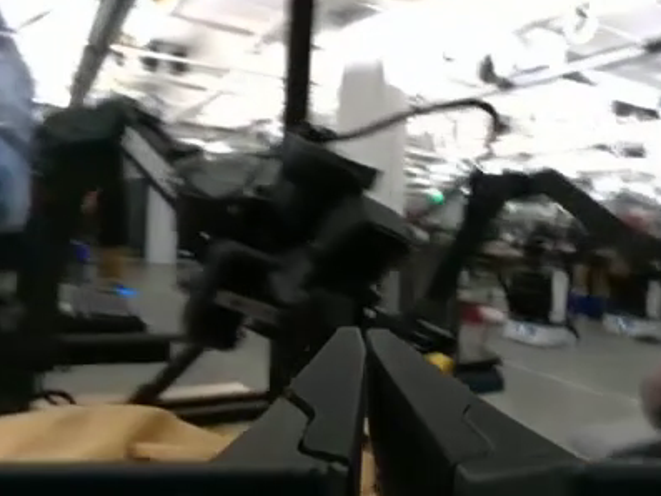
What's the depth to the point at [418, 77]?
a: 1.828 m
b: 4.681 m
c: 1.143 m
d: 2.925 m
b
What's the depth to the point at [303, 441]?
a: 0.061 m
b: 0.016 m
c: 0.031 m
a
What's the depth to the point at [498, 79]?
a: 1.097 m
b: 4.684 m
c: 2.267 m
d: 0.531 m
b
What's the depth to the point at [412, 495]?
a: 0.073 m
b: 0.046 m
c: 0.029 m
a
